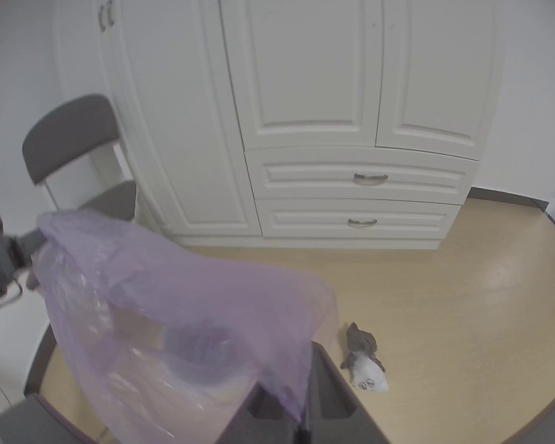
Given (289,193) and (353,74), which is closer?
(353,74)

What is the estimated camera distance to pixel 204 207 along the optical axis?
772mm

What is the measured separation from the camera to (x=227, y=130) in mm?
568

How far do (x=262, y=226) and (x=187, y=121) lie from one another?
46.4 cm

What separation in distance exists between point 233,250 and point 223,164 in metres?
0.417

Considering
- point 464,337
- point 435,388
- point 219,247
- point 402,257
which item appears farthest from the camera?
point 219,247

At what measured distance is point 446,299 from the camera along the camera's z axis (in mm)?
526

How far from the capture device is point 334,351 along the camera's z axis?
48.2cm

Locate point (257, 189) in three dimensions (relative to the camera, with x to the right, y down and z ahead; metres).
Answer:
(-0.070, -0.114, 0.684)

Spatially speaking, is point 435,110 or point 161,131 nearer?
point 435,110

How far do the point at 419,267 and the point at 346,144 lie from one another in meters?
0.583

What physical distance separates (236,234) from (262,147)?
0.405 metres

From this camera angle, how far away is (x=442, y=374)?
339 mm

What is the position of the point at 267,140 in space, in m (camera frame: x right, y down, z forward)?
(-0.031, -0.245, 0.569)

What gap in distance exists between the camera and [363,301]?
59.7 cm

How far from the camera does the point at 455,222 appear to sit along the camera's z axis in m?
0.849

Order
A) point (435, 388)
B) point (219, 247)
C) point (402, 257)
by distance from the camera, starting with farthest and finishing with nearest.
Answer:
point (219, 247)
point (402, 257)
point (435, 388)

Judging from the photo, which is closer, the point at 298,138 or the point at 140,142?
the point at 298,138

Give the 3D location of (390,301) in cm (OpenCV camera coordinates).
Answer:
(39.9, 27.6, 57.6)

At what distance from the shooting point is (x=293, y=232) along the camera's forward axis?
0.785 meters

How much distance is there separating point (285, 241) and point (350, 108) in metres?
0.558

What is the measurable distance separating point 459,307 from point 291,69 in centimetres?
95.2

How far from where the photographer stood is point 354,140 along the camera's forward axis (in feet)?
1.717
